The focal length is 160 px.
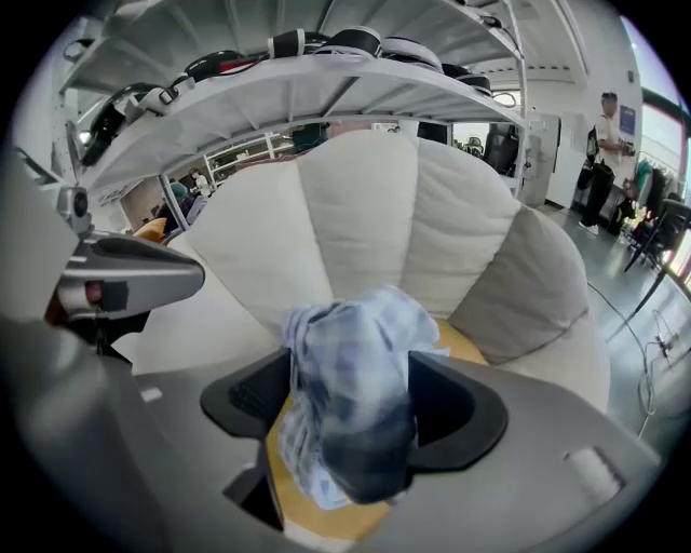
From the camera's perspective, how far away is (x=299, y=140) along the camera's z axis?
4.491 ft

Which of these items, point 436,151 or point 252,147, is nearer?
point 436,151

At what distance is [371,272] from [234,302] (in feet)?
0.816

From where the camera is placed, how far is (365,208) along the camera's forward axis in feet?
0.875

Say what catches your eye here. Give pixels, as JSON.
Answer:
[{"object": "cloth", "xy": [351, 388]}]

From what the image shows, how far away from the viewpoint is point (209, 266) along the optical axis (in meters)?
0.227

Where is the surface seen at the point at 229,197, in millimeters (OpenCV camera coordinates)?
(-211, -134, 231)

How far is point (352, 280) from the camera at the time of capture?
30.6 centimetres

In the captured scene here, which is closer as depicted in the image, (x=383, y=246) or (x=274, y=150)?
(x=383, y=246)

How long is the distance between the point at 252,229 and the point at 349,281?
195mm

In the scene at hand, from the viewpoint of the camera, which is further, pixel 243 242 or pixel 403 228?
pixel 403 228

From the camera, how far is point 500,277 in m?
0.234

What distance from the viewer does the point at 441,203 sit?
0.856 feet

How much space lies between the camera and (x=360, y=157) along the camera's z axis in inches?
10.15

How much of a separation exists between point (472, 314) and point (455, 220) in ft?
0.593

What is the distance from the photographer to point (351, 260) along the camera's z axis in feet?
0.958

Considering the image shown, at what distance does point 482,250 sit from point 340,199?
27.7 centimetres

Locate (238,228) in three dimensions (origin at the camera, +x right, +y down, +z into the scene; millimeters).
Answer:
(-186, -75, 234)
